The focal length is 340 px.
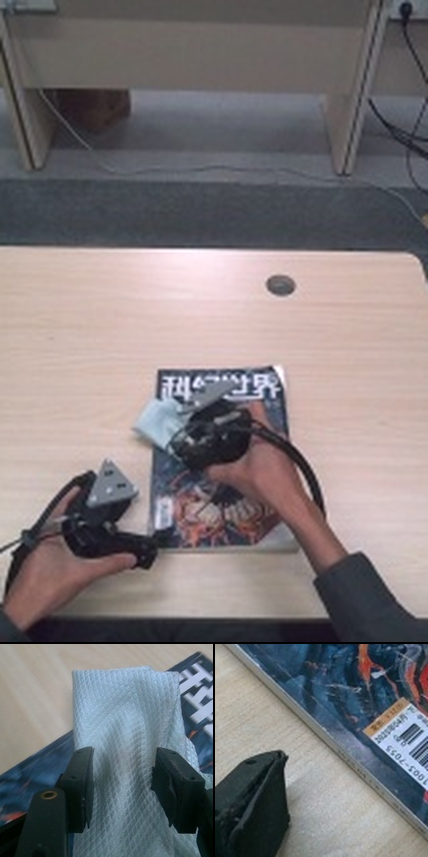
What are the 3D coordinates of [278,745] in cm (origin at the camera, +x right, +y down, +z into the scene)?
(-1.4, -0.2, 12.0)

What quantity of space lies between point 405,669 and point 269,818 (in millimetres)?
74

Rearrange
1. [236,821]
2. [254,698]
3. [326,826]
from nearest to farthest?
[236,821]
[326,826]
[254,698]

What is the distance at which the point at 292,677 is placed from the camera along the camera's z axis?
121 mm

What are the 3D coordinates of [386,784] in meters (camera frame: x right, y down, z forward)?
(0.020, 0.010, 0.102)

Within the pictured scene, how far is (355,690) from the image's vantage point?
0.12m

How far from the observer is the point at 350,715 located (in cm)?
11.4

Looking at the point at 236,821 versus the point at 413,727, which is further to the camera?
the point at 413,727

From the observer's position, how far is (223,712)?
12.6 centimetres

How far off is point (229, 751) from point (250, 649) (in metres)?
0.04

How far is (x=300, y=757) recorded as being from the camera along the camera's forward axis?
4.62 inches

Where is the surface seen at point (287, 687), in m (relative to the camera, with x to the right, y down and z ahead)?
(-0.011, -0.022, 0.119)

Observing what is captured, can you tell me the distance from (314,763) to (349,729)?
17 mm

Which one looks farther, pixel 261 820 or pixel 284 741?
pixel 284 741

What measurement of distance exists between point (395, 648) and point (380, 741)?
0.04 meters

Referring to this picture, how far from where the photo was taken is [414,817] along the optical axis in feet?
0.32

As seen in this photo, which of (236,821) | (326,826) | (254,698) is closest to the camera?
(236,821)

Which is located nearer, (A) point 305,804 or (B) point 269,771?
(B) point 269,771

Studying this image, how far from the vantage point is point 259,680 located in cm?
13.2

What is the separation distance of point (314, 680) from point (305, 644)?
0.056ft

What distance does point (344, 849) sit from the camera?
0.10m

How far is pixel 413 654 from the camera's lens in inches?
4.89
